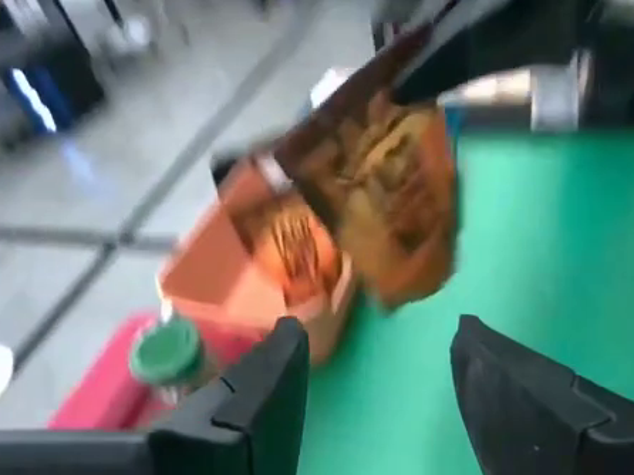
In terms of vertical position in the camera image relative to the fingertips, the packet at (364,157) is further up.
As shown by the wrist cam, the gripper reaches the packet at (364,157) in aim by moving up.
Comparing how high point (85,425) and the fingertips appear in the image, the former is lower.
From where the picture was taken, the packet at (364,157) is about 18.1 centimetres away.
